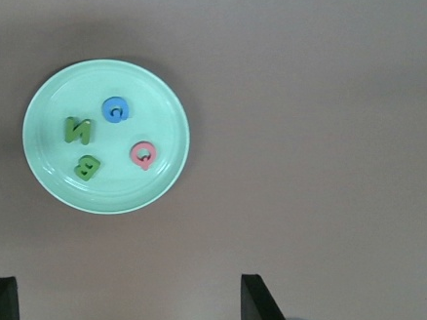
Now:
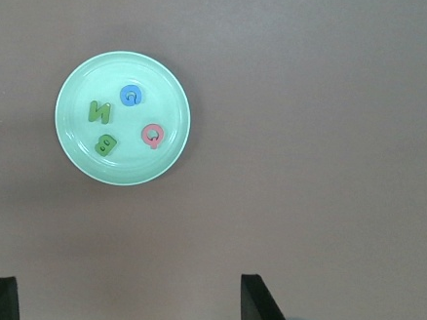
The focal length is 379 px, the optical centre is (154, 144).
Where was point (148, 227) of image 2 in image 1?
[141, 252]
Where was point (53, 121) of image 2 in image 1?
[20, 143]
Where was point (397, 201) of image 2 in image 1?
[410, 210]
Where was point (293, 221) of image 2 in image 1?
[300, 236]
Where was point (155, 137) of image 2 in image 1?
[146, 156]
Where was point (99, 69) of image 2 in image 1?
[75, 79]
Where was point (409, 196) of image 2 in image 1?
[423, 204]
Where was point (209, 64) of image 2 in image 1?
[210, 69]
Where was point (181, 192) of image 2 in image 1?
[178, 214]
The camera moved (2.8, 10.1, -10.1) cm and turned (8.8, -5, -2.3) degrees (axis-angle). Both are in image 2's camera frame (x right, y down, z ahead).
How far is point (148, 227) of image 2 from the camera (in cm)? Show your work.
Same point in image 1: (141, 252)
Lens distortion: small
Without the rotation = (141, 252) rotated by (-8.8, 5, 2.3) degrees = (169, 318)
Shift in y = 318 − 227 = 91 px
Pixels from centre = 318 − 144 = 174 px
Depth = (focal length × move down − pixels from centre × move ahead) / shift = (379 × 10.1 − 174 × (-10.1)) / 91 = (3827.9 − (-1757.4)) / 91 = 5585.3 / 91 = 61.4 cm
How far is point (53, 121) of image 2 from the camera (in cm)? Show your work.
Same point in image 1: (20, 143)
Lens distortion: small
Without the rotation = (20, 143) rotated by (-8.8, 5, 2.3) degrees = (54, 196)
Shift in y = 196 − 121 = 75 px
Pixels from centre = 196 − 144 = 52 px
Depth = (focal length × move down − pixels from centre × move ahead) / shift = (379 × 10.1 − 52 × (-10.1)) / 75 = (3827.9 − (-525.2)) / 75 = 4353.1 / 75 = 58.0 cm
